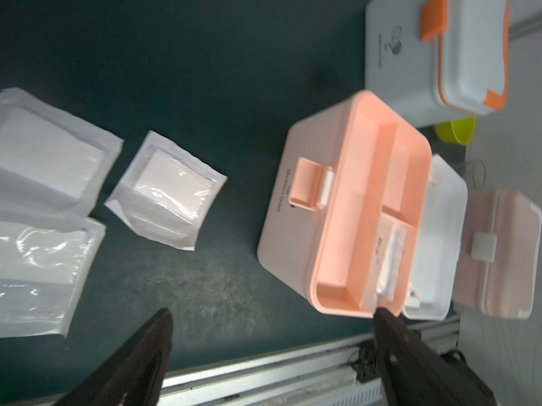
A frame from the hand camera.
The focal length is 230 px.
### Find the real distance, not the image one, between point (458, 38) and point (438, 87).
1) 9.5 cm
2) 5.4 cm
2

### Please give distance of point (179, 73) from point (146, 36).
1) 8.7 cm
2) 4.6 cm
2

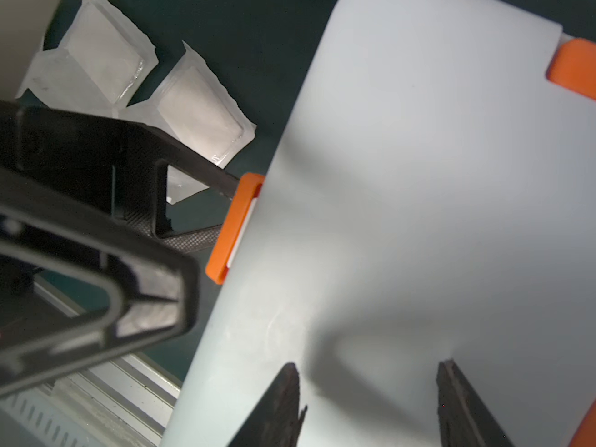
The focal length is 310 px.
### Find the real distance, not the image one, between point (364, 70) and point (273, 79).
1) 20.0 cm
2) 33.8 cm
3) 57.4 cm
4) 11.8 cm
1

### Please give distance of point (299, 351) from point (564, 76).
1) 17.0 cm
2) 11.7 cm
2

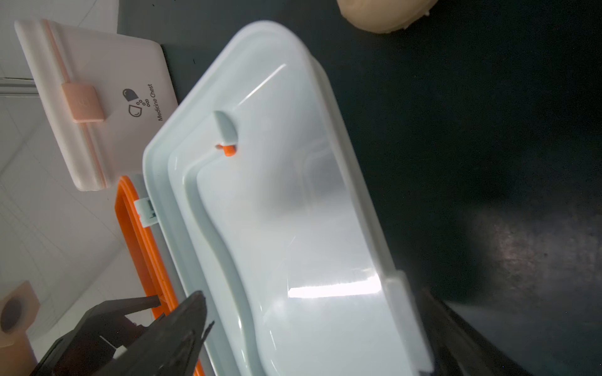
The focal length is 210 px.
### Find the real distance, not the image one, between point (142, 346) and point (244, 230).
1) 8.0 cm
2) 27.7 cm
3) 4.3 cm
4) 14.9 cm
1

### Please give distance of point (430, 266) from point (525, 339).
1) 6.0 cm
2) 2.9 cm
1

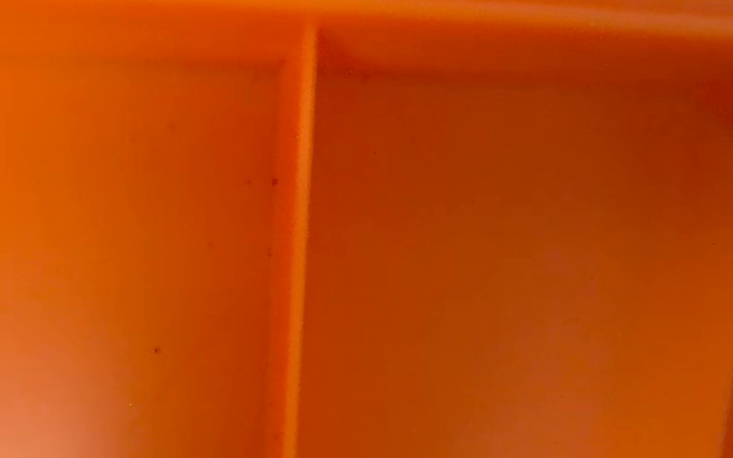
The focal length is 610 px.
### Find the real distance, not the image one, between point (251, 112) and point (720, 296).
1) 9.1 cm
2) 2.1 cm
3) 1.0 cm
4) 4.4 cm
1

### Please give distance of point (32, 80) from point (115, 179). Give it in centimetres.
1.8 cm.

